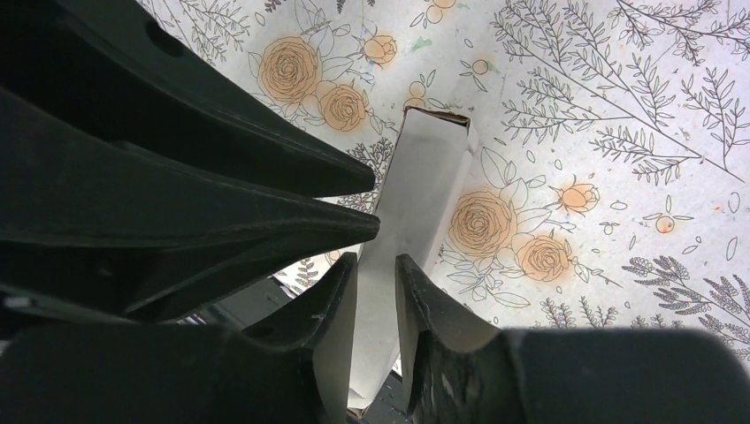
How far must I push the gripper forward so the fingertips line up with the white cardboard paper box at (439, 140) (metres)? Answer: 0.031
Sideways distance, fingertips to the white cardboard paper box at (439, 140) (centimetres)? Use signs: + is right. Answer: +2.3
